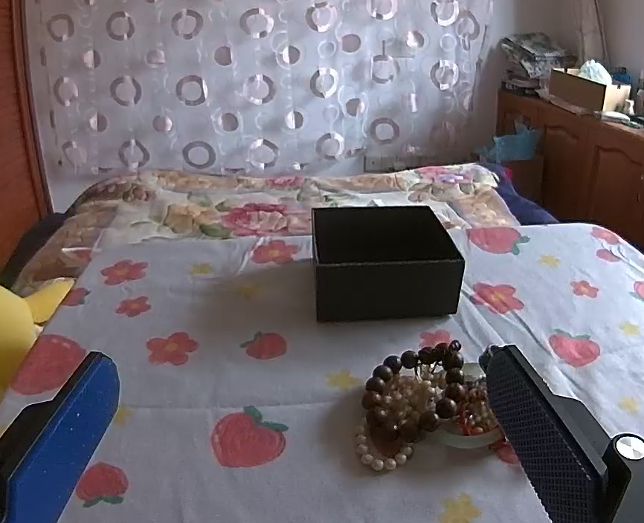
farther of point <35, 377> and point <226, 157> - point <226, 157>
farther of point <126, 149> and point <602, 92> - point <126, 149>
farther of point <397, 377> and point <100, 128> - point <100, 128>
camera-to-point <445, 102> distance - 7 feet
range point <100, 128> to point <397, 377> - 7 feet
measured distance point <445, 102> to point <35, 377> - 7 feet
